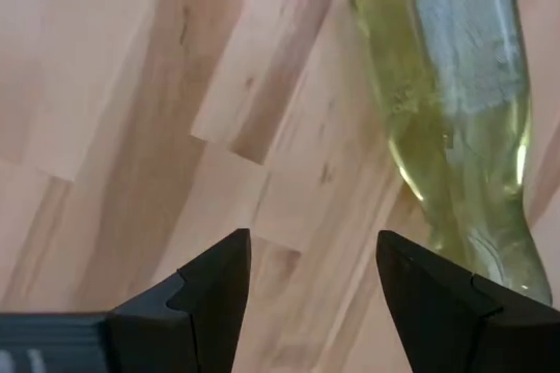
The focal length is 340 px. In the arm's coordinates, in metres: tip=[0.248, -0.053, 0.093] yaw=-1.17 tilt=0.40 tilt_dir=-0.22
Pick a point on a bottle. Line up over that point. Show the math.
Bottle: at (464, 134)
Spot straight below the gripper: (268, 216)
Gap right in the picture ≈ 0.084 m
Gap up in the picture ≈ 0.044 m
Picture right, in the arm's axes = (cos(yaw), sin(yaw)) = (cos(-1.17), sin(-1.17)) = (0.390, -0.921)
Picture up, in the arm's axes = (-sin(yaw), cos(yaw)) = (0.921, 0.390)
Move = gap right · picture right + gap up · picture up = 0.084 · (0.390, -0.921) + 0.044 · (0.921, 0.390) = (0.073, -0.060) m
New position = tip + move = (0.248, -0.053) + (0.073, -0.060) = (0.321, -0.113) m
Distance to move = √(0.073² + (-0.060)²) = 0.094 m
Lined up already (within 0.02 m)? 0.094 ≥ 0.02, so no
